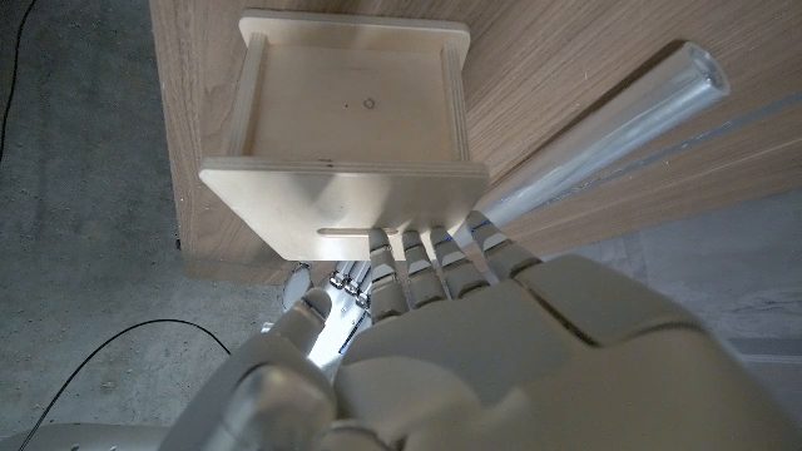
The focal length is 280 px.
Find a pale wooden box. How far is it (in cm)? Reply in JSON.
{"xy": [351, 125], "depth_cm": 15.6}
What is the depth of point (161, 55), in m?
0.20
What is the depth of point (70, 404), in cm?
61.7
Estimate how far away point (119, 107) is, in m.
0.79
